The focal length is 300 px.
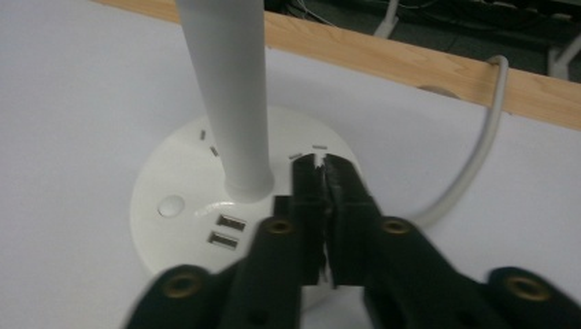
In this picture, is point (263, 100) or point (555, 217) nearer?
point (263, 100)

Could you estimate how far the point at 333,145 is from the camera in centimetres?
16.4

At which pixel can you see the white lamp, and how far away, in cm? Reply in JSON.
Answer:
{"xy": [226, 206], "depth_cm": 14.0}

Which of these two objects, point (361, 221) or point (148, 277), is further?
point (148, 277)

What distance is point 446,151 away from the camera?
0.664 feet

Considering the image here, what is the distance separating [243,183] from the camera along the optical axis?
0.134 m

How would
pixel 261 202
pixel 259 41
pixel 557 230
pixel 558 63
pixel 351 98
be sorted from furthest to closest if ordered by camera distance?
1. pixel 558 63
2. pixel 351 98
3. pixel 557 230
4. pixel 261 202
5. pixel 259 41

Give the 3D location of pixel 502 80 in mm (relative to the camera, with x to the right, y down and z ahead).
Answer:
(175, -69, 244)

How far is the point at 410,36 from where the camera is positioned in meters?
1.610

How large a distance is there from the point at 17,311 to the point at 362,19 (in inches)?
77.29

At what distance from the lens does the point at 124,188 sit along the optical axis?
18.0 cm

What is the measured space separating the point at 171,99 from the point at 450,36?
1814mm

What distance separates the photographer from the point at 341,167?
0.107 m

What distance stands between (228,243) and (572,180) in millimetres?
217

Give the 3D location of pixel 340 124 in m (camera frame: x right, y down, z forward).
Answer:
(0.037, -0.029, 0.217)

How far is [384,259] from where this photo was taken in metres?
0.062

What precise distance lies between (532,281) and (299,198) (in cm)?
5.3

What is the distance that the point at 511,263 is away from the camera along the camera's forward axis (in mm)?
156
